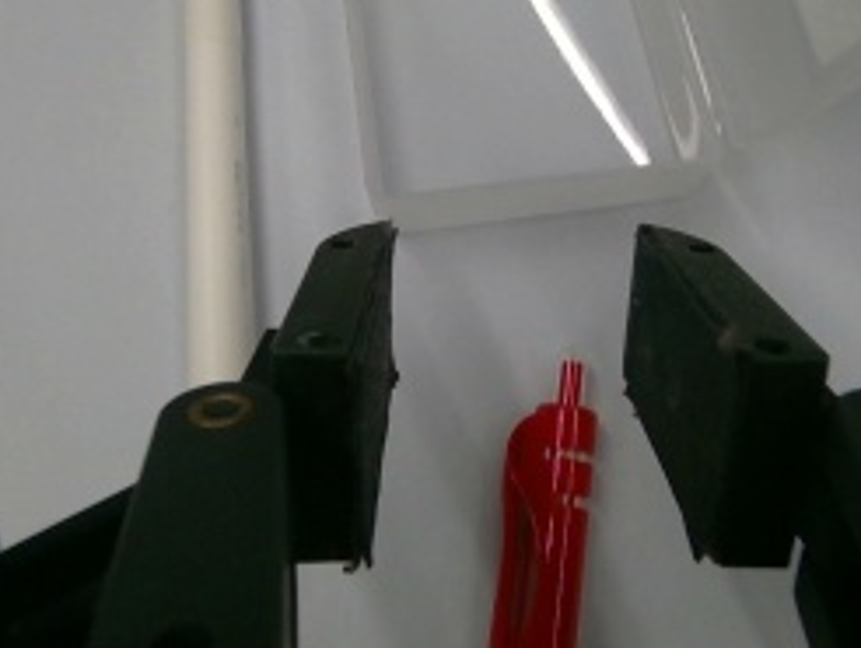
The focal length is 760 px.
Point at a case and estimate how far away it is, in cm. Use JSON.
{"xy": [519, 19], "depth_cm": 18.4}
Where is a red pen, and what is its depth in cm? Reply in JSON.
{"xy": [544, 509], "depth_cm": 13.5}
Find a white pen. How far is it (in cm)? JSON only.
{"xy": [218, 159], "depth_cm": 16.2}
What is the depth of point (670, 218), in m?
0.165
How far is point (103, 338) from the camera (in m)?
0.156
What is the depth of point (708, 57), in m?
0.179
